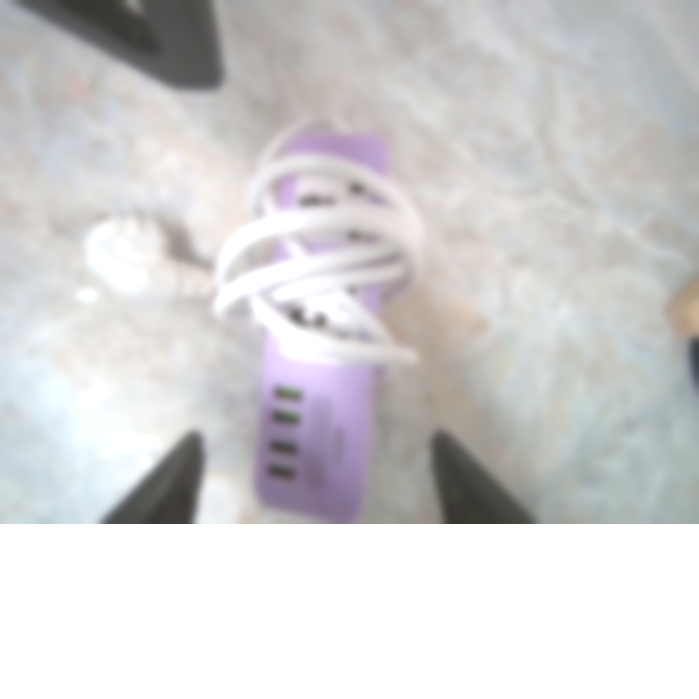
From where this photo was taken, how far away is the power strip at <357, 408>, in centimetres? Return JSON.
{"result_cm": 10.3}
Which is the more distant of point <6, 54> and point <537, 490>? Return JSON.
{"result": "point <537, 490>"}
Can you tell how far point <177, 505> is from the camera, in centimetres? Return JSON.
{"result_cm": 6.8}
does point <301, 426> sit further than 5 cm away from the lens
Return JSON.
{"result": true}
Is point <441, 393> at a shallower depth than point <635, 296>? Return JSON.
{"result": true}
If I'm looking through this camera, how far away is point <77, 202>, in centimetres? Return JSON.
{"result_cm": 14.6}
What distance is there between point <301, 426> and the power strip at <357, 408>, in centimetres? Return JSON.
{"result_cm": 2.1}
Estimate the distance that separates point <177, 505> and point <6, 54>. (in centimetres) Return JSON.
{"result_cm": 23.6}
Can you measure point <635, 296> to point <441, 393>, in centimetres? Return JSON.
{"result_cm": 20.8}
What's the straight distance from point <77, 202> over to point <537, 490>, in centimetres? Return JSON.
{"result_cm": 33.4}
